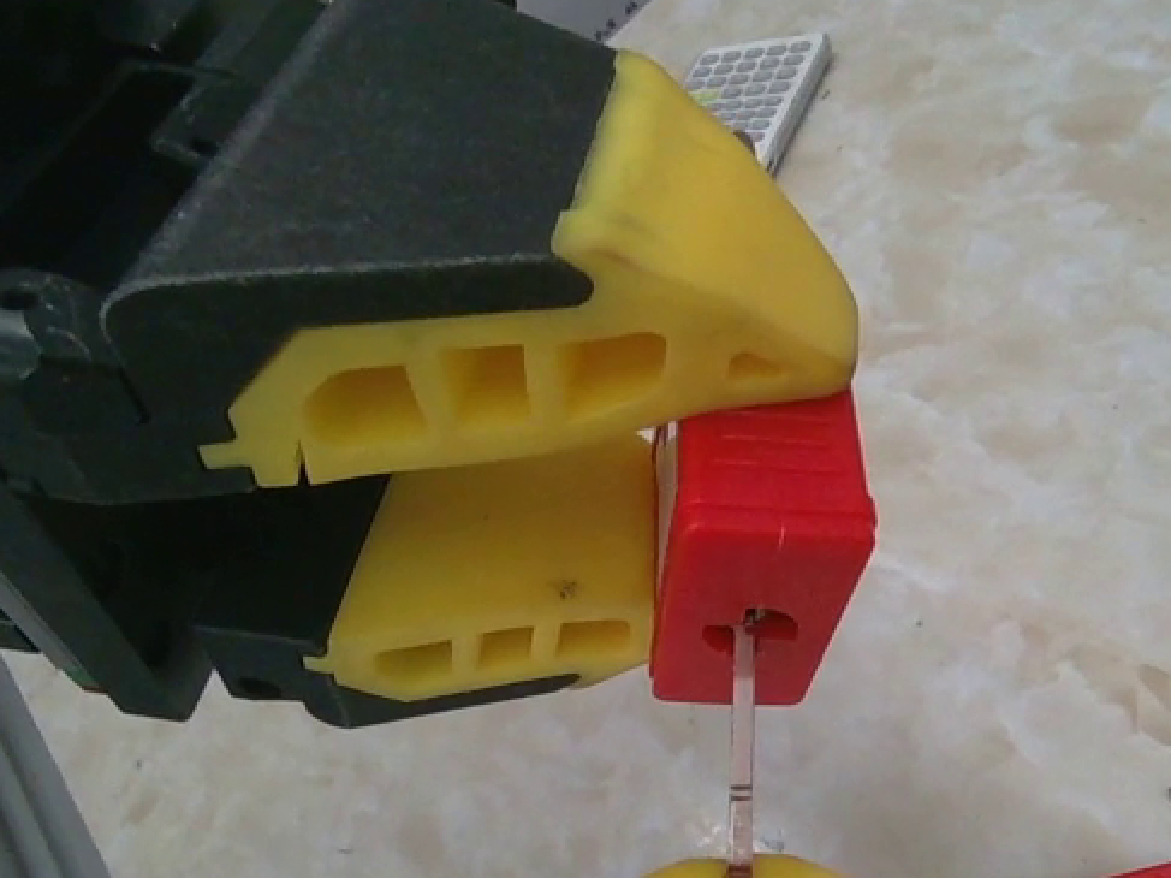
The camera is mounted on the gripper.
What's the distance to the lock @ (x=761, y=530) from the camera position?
9.4 centimeters

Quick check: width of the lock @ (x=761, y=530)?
2.2 centimeters

